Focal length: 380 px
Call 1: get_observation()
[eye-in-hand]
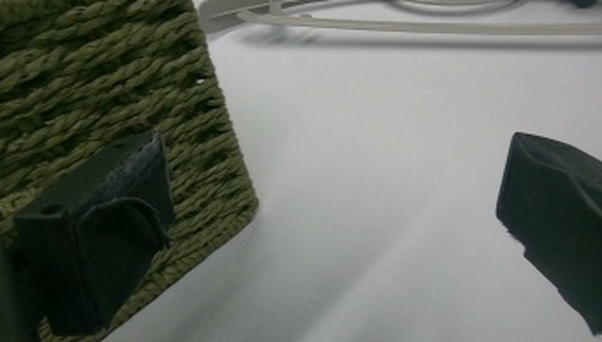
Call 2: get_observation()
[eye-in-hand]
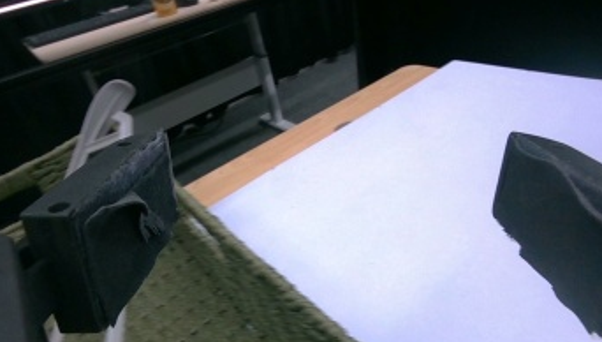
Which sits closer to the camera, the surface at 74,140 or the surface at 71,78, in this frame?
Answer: The surface at 74,140
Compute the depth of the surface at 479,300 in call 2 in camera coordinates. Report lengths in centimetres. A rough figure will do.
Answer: 28cm
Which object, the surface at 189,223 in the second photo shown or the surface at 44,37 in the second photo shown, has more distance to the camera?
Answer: The surface at 44,37 in the second photo shown
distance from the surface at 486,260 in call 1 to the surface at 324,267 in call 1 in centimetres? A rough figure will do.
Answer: 7cm
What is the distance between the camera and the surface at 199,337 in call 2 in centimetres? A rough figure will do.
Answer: 29cm
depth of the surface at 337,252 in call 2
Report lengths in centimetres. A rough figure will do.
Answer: 34cm
